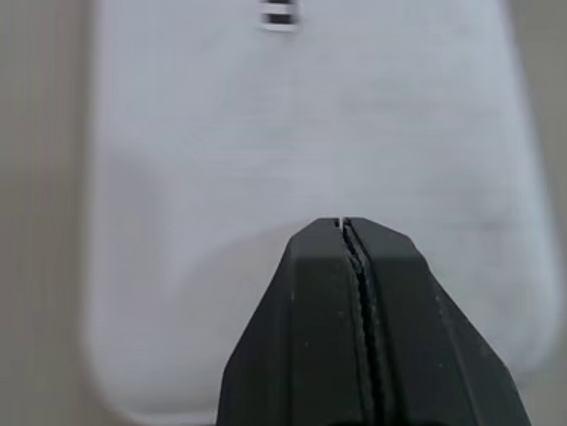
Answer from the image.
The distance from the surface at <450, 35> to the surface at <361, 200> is 36 millimetres.
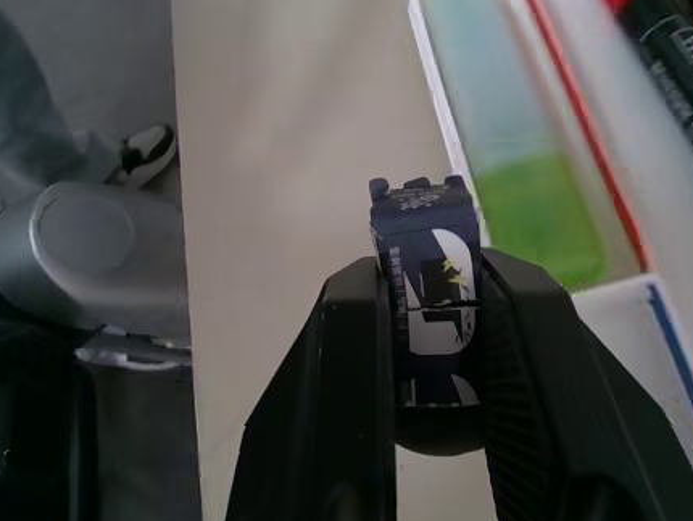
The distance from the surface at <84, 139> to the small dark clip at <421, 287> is 1002 millimetres.
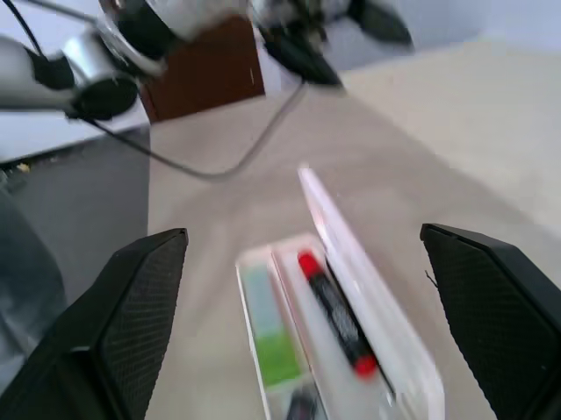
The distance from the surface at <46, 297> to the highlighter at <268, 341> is 791 millimetres.
